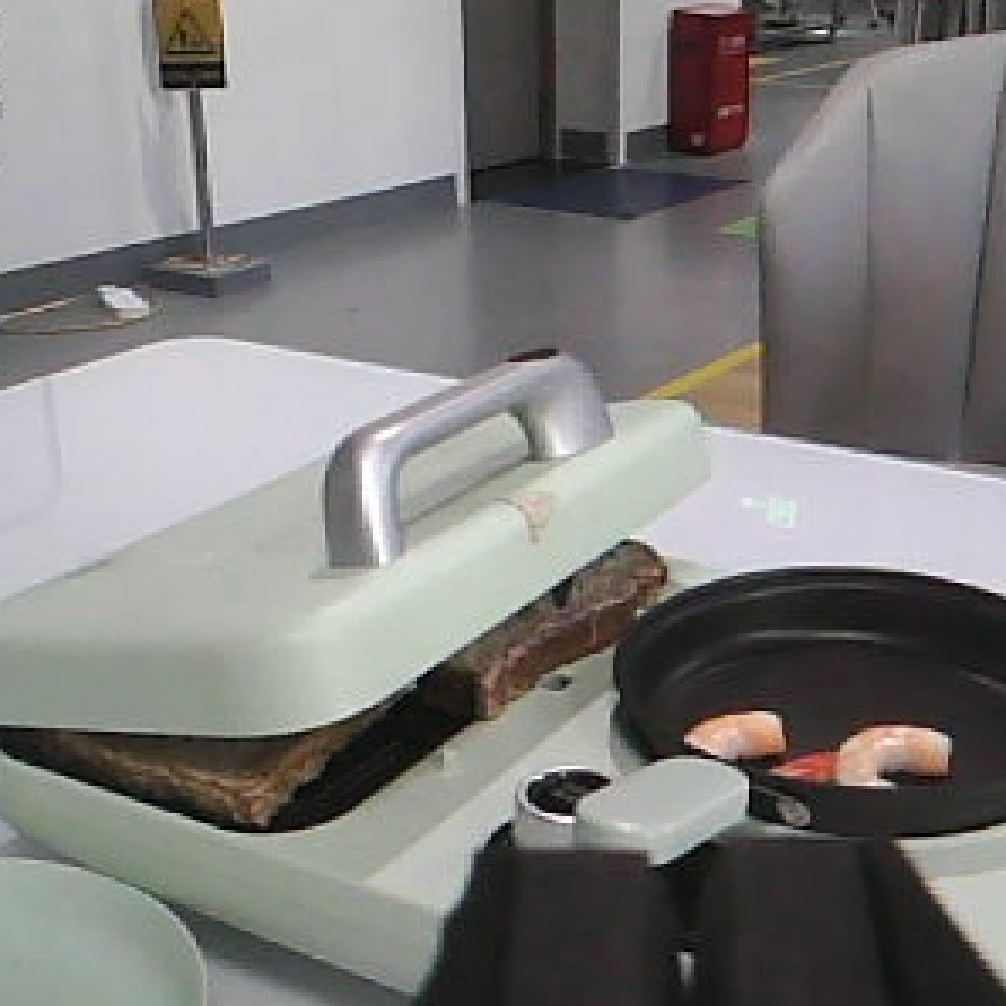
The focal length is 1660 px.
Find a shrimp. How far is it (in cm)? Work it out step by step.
Location: (895, 746)
Endpoints: (838, 757), (950, 757)
Size in pixels = 950 - 838 = 112 px
Actual size ≈ 3.5 cm
Distance = focal length × actual size / size in pixels = 1660 × 3.5 / 112 = 51.9 cm
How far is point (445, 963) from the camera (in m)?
0.10
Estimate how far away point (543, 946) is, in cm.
9.8
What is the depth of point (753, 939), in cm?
9.9
